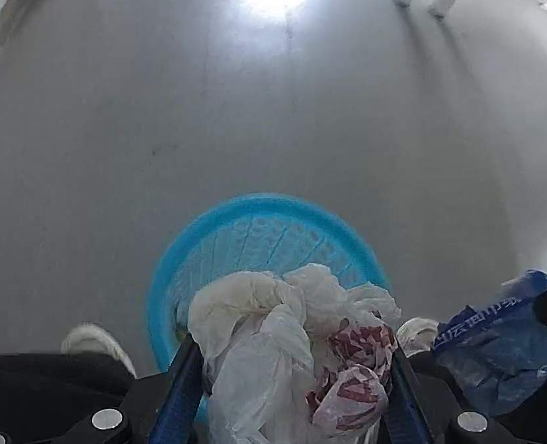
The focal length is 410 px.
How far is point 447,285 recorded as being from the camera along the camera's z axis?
77.2 centimetres

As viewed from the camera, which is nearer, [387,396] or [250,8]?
[387,396]

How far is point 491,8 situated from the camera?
4.786ft

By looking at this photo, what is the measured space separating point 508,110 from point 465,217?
52.9 cm

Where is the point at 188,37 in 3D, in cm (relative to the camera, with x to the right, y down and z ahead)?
(-20.3, -44.0, 88.4)

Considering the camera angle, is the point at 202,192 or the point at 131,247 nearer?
the point at 131,247

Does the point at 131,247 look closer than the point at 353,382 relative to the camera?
No

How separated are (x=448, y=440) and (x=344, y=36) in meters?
1.116

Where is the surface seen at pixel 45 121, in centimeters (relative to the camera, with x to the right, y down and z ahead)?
(-45.5, -20.5, 70.4)

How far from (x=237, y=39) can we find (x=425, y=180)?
0.555 metres

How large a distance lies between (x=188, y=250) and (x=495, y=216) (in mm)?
786

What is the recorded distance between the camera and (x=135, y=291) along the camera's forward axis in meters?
0.621

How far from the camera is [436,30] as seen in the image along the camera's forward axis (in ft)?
3.890

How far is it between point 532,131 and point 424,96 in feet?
1.484

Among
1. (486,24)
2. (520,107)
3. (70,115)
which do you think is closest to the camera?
(70,115)

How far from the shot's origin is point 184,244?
41.9cm

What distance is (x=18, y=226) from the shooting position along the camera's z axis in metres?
0.610

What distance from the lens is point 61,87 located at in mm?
745

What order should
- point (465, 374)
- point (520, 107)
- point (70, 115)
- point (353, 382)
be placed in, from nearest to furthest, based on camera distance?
point (353, 382) < point (465, 374) < point (70, 115) < point (520, 107)

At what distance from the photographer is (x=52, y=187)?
655mm

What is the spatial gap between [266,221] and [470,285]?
0.542 metres

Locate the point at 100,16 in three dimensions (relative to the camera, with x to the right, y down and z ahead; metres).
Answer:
(-0.434, -0.519, 0.855)

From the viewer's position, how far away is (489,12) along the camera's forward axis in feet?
4.666
